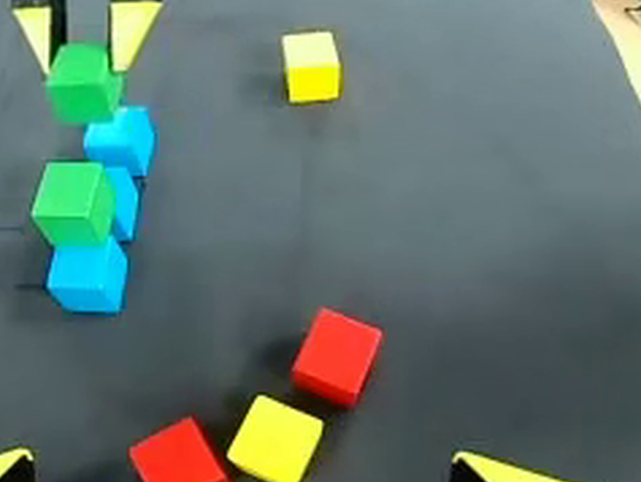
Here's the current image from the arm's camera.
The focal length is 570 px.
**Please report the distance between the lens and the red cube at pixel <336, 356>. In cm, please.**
24 centimetres

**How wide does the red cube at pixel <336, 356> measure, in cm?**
3 centimetres

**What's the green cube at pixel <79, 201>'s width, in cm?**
4 centimetres

